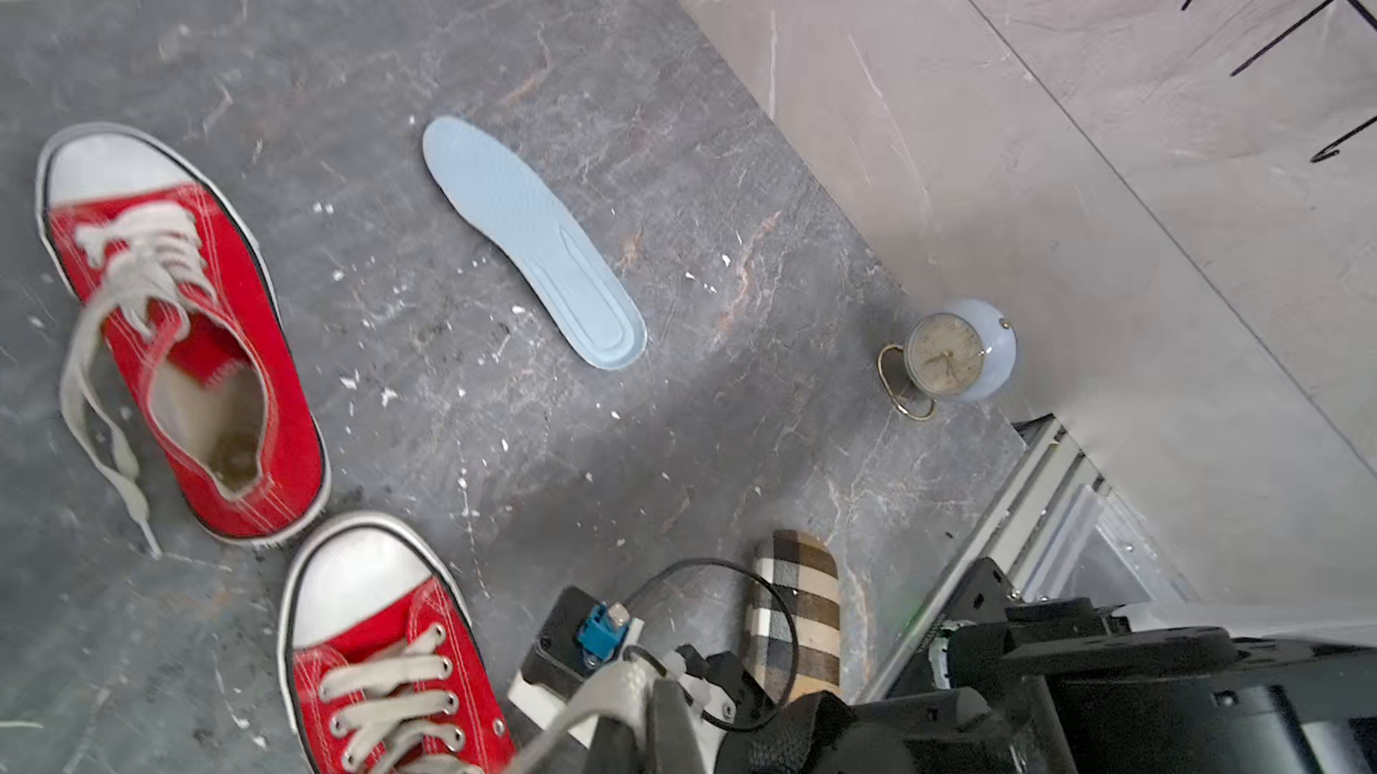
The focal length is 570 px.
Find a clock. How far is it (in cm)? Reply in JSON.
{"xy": [959, 354], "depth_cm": 49.3}
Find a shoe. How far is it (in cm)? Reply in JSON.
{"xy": [151, 245], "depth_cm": 30.0}
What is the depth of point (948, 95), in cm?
56.4
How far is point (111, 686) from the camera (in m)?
0.27
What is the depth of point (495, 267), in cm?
43.7
